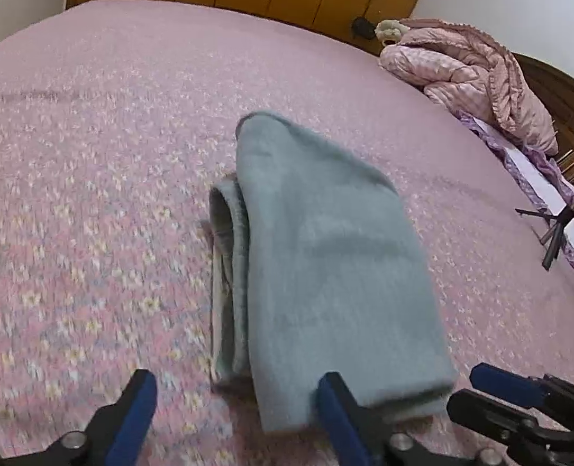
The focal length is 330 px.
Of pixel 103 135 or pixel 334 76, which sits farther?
pixel 334 76

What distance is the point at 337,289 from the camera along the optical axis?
18.2 cm

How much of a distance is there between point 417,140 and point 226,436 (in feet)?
1.956

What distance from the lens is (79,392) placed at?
0.112 m

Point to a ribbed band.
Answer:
(225, 228)

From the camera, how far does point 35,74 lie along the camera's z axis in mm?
303

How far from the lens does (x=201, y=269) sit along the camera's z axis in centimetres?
18.8

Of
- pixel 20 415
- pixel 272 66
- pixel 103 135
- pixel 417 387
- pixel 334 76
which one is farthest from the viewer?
pixel 334 76

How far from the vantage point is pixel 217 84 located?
390mm

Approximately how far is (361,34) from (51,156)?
2.737 metres

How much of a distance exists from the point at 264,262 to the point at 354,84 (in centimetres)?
67.9

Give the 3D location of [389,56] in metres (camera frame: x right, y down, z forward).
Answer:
(0.474, -0.801, 1.259)

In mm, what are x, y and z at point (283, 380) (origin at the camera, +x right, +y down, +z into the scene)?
(0, 61, 128)

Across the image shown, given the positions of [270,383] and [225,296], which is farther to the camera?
[225,296]

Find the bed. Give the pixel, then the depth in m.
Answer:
[27, 207], 0.169 m

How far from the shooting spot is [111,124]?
258 millimetres

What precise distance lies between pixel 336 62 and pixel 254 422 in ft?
3.092

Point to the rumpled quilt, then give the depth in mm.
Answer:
(471,64), 1033 mm

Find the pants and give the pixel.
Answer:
(328, 270)

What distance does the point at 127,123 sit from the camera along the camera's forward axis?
26.7 centimetres

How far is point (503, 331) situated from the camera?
31.3 centimetres
